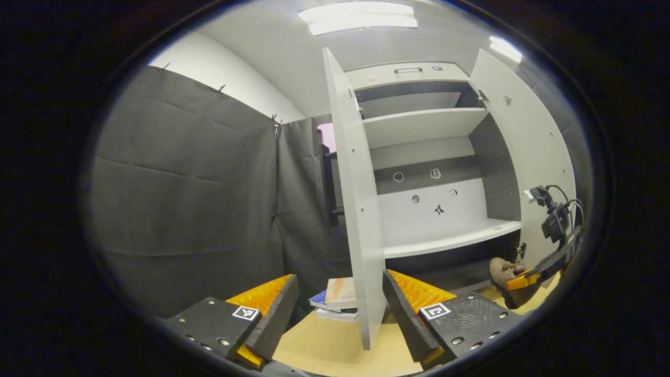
Camera distance of the spot at pixel x=345, y=273? Tell me briefly.
Answer:
The depth is 1.091 metres.
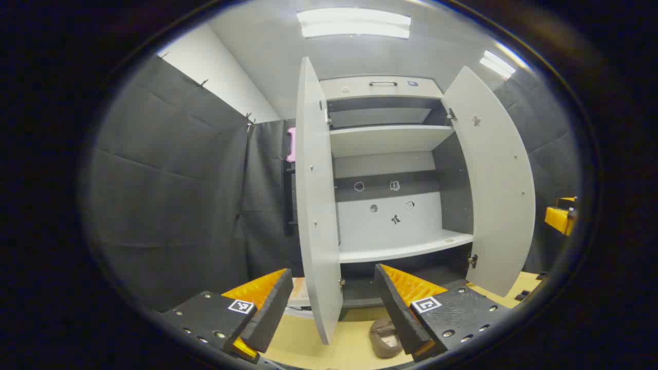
Camera distance of the spot at pixel x=430, y=198? Tell me briefly.
Answer:
The depth is 0.717 metres.
